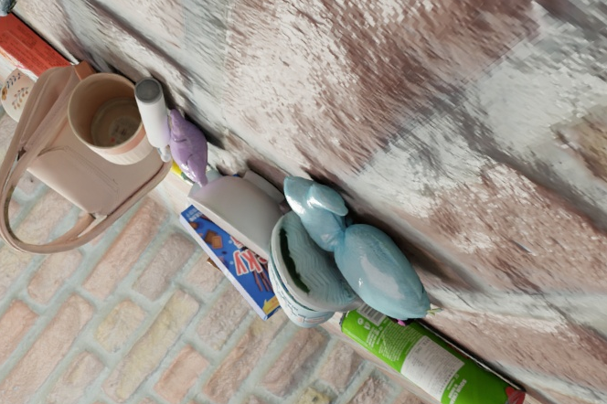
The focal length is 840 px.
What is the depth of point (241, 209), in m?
0.862
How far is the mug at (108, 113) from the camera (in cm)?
93.4
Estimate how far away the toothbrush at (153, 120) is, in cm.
88.3
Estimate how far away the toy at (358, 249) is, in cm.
71.6
